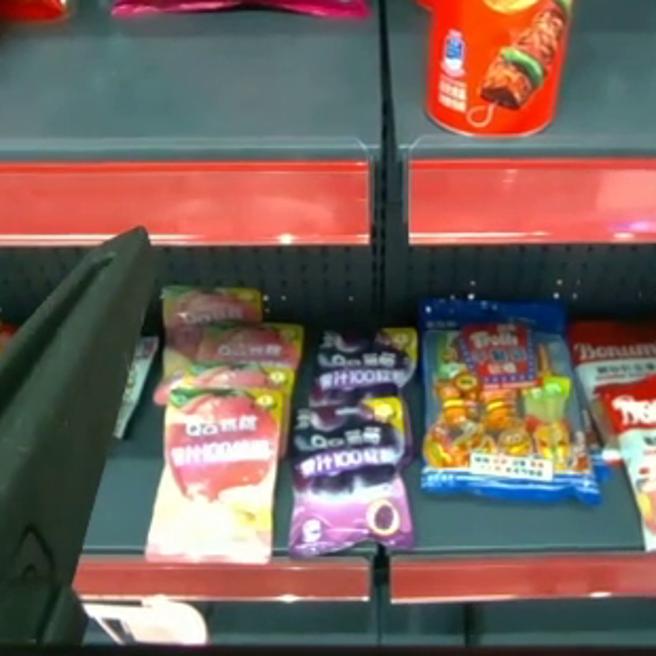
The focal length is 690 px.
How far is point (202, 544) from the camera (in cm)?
60.7
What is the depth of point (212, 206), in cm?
32.7
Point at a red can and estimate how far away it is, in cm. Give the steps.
Pixel: (498, 11)
Opposite edges: (432, 8), (569, 18)
Apparent size = √((569 − 432)² + (18 − 8)²) = 137 px
Real size ≈ 6.2 cm
Depth = focal length × real size ÷ apparent size = 690 × 6.2 ÷ 137 = 31.2 cm
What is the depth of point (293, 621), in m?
0.656
